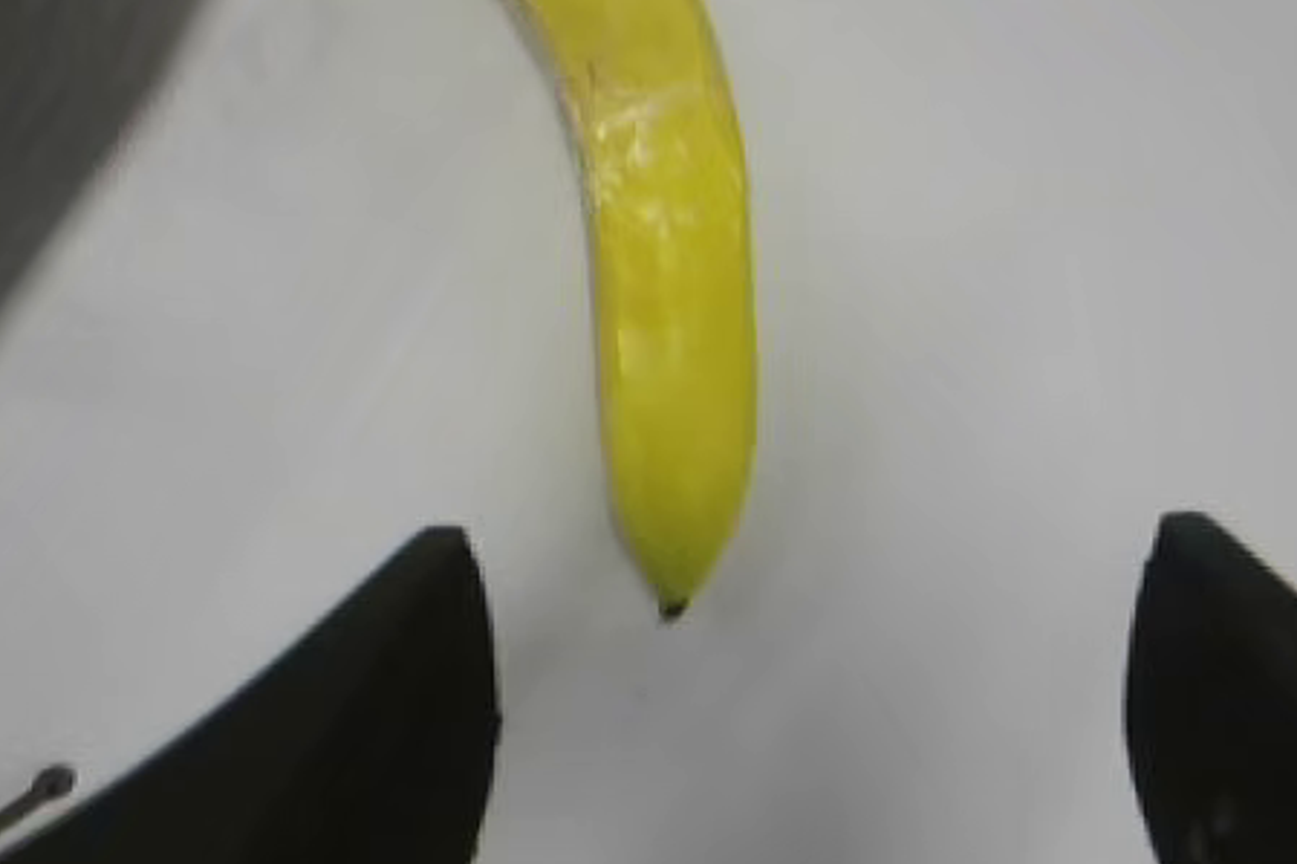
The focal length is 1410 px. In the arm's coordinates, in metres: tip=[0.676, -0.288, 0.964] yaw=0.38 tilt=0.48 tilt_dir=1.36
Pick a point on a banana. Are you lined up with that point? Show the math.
Banana: at (613, 122)
Going straight down, the gripper lands at: (564, 440)
Gap right in the image ~ 0.007 m
Gap up in the image ~ 0.064 m
Image right, in the arm's axes = (cos(yaw), sin(yaw)) = (cos(0.38), sin(0.38)) = (0.929, 0.371)
Image up, in the arm's axes = (-sin(yaw), cos(yaw)) = (-0.371, 0.929)
Move = gap right * image right + gap up * image up = 0.007 * (0.929, 0.371) + 0.064 * (-0.371, 0.929) = (-0.017, 0.062) m
Target = tip + move = (0.676, -0.288) + (-0.017, 0.062) = (0.659, -0.226) m
Distance to move = sqrt((-0.017)**2 + 0.062**2) = 0.064 m
Lined up (within 0.02 m)? 0.064 >= 0.02, so no
